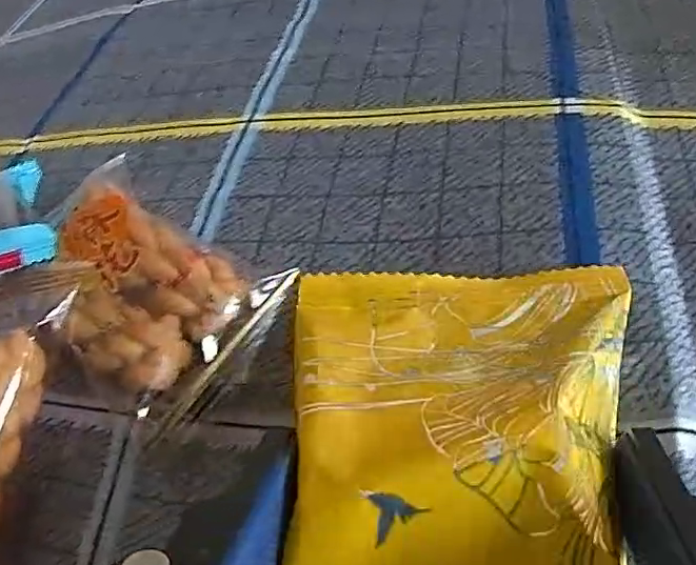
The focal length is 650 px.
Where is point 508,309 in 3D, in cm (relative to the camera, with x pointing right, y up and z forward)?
(3.1, -0.5, 12.4)

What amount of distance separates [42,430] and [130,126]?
12.0 centimetres

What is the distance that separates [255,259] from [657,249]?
0.103m

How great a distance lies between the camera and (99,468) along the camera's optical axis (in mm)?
140

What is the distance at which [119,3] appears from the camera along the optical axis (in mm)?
309

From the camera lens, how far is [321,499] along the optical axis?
10.1 centimetres

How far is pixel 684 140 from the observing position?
166 millimetres

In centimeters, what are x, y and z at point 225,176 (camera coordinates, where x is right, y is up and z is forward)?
(-3.8, 3.2, 19.5)

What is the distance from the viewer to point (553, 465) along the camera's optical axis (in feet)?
0.315

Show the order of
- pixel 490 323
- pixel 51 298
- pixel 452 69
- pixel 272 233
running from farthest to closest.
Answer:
pixel 452 69 → pixel 272 233 → pixel 51 298 → pixel 490 323

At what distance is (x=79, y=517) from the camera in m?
0.133

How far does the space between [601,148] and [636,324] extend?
2.42 inches

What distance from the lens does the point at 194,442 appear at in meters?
0.140

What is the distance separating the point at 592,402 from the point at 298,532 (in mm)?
54

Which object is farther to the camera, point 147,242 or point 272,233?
point 272,233

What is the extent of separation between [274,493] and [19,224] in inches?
4.42

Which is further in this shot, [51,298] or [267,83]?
[267,83]

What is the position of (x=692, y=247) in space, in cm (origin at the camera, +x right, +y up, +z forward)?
(8.3, 0.8, 14.2)

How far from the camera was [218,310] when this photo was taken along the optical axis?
0.472 ft

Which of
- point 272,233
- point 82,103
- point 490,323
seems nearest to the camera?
point 490,323

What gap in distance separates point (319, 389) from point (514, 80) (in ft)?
0.431

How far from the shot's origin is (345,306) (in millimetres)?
131

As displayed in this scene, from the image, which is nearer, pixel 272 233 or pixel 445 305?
pixel 445 305
